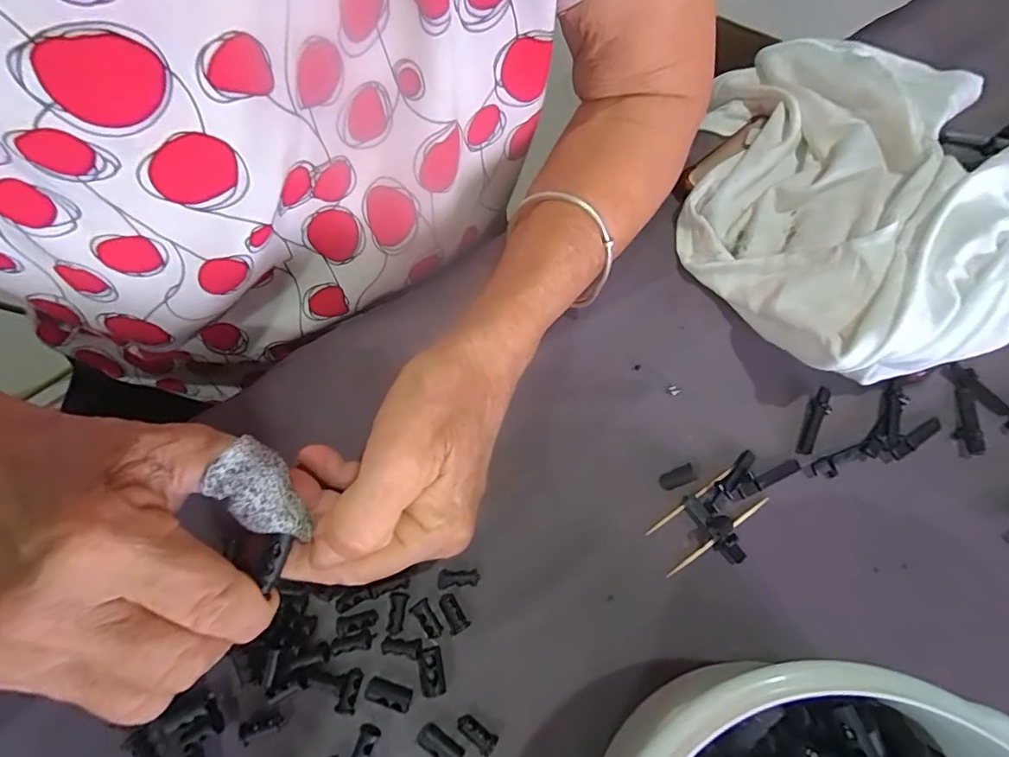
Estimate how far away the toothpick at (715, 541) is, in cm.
23.6
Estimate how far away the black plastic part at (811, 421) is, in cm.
25.1
